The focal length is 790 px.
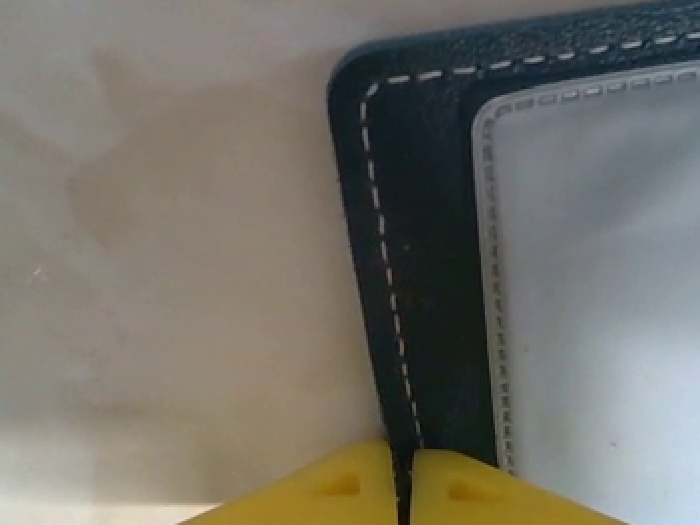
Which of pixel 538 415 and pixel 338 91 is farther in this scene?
pixel 538 415

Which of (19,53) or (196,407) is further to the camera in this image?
(196,407)

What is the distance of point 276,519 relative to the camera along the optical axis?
2.95 inches

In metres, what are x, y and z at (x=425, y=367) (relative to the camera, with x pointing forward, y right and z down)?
(0.089, 0.008, 0.012)

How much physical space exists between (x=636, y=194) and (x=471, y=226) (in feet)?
0.058

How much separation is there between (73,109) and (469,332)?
4.6cm

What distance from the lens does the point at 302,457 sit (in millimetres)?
96

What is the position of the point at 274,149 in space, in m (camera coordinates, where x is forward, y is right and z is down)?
(0.076, -0.007, -0.011)

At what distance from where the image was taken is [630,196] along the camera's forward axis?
8.0 cm

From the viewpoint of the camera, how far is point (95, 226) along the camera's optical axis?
0.079m

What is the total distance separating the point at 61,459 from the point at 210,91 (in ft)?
0.157

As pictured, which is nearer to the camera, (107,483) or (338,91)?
(338,91)

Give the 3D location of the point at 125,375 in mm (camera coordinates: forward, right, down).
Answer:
(88, -24, 12)

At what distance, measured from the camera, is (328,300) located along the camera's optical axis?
0.085 m

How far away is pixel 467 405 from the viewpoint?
9.2 centimetres

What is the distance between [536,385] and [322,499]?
2.8cm

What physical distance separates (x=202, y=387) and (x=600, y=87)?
0.053 meters

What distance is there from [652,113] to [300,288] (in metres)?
0.040

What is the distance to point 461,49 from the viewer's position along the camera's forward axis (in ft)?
0.232

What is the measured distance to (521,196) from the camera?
0.260 feet

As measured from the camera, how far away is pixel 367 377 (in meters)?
0.090
